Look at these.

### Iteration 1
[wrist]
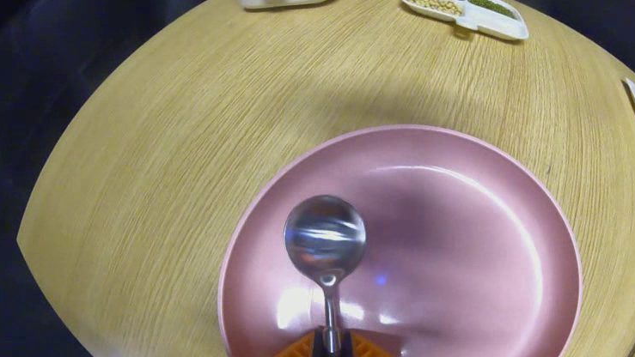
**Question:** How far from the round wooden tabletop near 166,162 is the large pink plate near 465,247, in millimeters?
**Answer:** 234


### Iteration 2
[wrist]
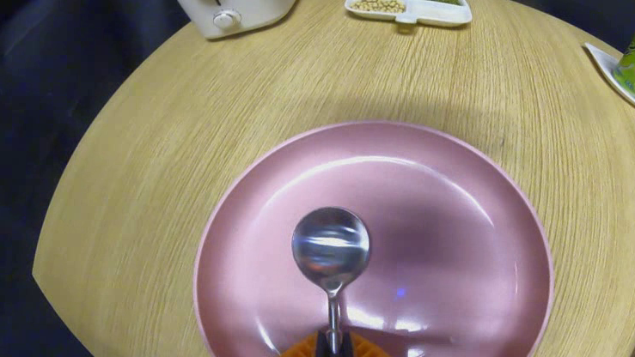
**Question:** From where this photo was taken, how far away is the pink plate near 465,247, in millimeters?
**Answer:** 148

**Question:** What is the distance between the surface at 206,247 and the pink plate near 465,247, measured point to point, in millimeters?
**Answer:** 158

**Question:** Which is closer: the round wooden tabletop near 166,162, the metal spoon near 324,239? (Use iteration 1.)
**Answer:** metal spoon

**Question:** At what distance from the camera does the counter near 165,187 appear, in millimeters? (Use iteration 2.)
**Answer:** 228

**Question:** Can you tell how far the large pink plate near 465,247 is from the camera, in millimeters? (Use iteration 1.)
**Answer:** 146

